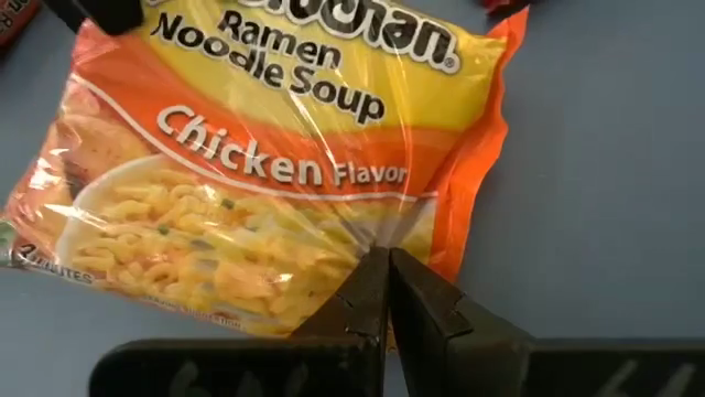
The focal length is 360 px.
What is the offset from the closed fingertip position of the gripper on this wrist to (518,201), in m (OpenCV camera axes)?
(0.041, -0.019, 0.001)

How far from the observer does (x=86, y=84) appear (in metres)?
0.103

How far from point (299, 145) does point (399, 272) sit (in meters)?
0.046

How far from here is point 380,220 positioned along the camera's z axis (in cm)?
10.5

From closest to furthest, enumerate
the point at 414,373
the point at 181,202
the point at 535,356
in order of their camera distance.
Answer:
the point at 535,356
the point at 414,373
the point at 181,202

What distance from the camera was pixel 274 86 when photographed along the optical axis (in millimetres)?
105

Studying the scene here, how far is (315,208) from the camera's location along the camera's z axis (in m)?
0.103

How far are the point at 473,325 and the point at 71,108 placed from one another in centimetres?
12.1

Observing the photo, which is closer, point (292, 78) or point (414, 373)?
point (414, 373)

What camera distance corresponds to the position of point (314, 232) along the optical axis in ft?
0.335

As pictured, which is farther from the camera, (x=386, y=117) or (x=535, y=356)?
(x=386, y=117)

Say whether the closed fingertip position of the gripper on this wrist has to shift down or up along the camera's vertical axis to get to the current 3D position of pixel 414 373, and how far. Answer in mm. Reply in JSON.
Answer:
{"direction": "down", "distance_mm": 18}

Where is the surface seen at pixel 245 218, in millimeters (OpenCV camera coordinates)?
(-32, 5, 102)

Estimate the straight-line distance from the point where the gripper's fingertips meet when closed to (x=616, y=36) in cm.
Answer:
10.8

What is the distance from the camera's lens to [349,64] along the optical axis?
0.106 m

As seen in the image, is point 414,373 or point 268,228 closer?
point 414,373

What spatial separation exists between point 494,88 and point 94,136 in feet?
0.387

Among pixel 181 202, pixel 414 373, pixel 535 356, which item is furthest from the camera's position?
pixel 181 202

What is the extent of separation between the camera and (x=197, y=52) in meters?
0.105

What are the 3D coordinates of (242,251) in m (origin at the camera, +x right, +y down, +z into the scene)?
(-0.032, 0.014, 0.101)

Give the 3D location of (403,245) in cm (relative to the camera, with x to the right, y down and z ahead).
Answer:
(1.4, 1.3, 10.4)

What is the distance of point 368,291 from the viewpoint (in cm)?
7.6

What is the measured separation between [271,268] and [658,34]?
0.144 meters

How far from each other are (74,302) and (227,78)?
0.335 feet

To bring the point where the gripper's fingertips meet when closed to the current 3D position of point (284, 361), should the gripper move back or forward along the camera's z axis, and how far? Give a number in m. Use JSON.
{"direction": "back", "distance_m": 0.074}

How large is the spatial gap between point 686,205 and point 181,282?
0.145m

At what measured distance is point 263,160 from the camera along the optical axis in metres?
0.103
